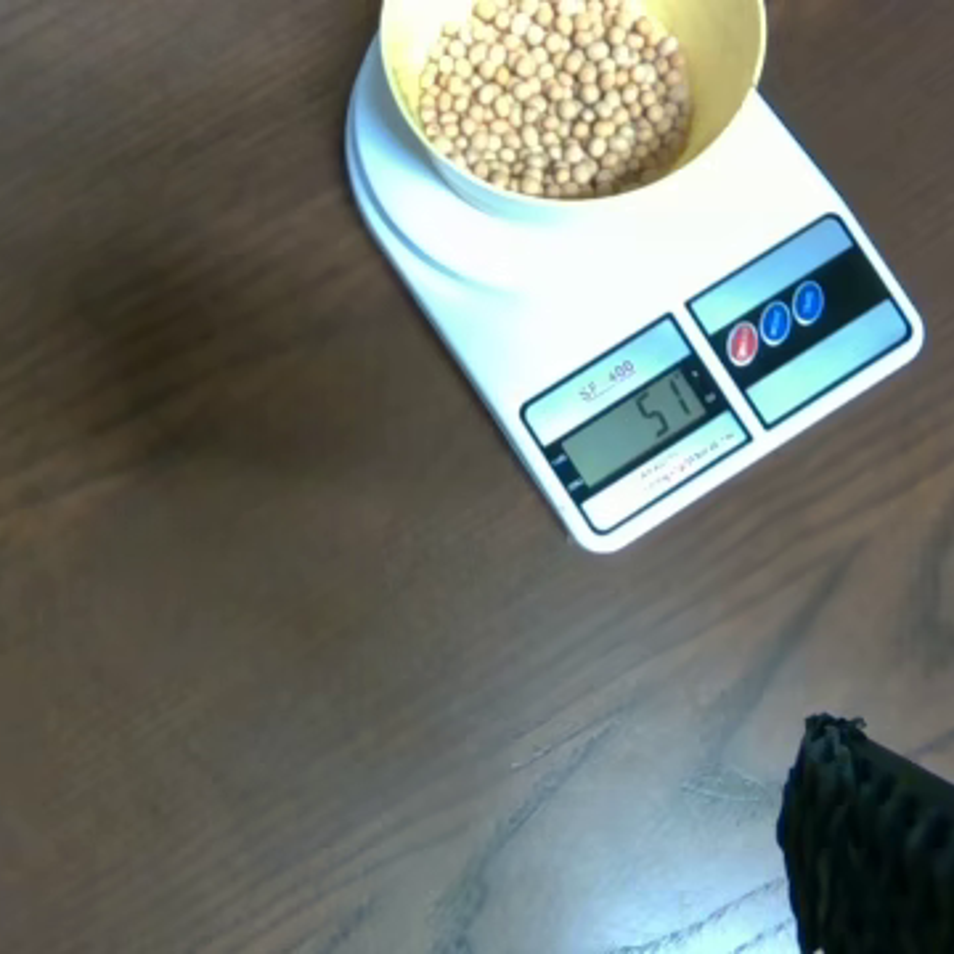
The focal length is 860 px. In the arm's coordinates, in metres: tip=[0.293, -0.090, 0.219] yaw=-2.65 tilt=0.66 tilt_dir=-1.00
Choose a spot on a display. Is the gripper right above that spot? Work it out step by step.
Display: pixel (661, 409)
Spot straight below the gripper: (420, 695)
Error right in the image ≈ 0.087 m
Error up in the image ≈ 0.102 m
Image right, in the arm's axes = (cos(yaw), sin(yaw)) = (cos(-2.65), sin(-2.65)) = (-0.882, -0.472)
Image up, in the arm's axes = (-sin(yaw), cos(yaw)) = (0.472, -0.882)
Move = error right × image right + error up × image up = 0.087 × (-0.882, -0.472) + 0.102 × (0.472, -0.882) = (-0.029, -0.131) m
Goal = tip + move = (0.293, -0.090) + (-0.029, -0.131) = (0.264, -0.221) m
Distance to move = √((-0.029)² + (-0.131)²) = 0.134 m
Lined up (within 0.02 m)? 0.134 ≥ 0.02, so no
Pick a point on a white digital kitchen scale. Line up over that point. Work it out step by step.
White digital kitchen scale: pixel (661, 335)
Spot straight below the gripper: (420, 695)
Error right in the image ≈ 0.088 m
Error up in the image ≈ 0.129 m
Image right, in the arm's axes = (cos(yaw), sin(yaw)) = (cos(-2.65), sin(-2.65)) = (-0.882, -0.472)
Image up, in the arm's axes = (-sin(yaw), cos(yaw)) = (0.472, -0.882)
Move = error right × image right + error up × image up = 0.088 × (-0.882, -0.472) + 0.129 × (0.472, -0.882) = (-0.017, -0.155) m
Goal = tip + move = (0.293, -0.090) + (-0.017, -0.155) = (0.276, -0.245) m
Distance to move = √((-0.017)² + (-0.155)²) = 0.156 m
Lined up to begin with (within 0.02 m)? 0.156 ≥ 0.02, so no
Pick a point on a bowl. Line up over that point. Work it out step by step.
Bowl: pixel (714, 91)
Spot straight below the gripper: (420, 695)
Error right in the image ≈ 0.101 m
Error up in the image ≈ 0.201 m
Image right, in the arm's axes = (cos(yaw), sin(yaw)) = (cos(-2.65), sin(-2.65)) = (-0.882, -0.472)
Image up, in the arm's axes = (-sin(yaw), cos(yaw)) = (0.472, -0.882)
Move = error right × image right + error up × image up = 0.101 × (-0.882, -0.472) + 0.201 × (0.472, -0.882) = (0.006, -0.225) m
Goal = tip + move = (0.293, -0.090) + (0.006, -0.225) = (0.299, -0.315) m
Distance to move = √(0.006² + (-0.225)²) = 0.225 m
Lined up to begin with (within 0.02 m)? 0.225 ≥ 0.02, so no
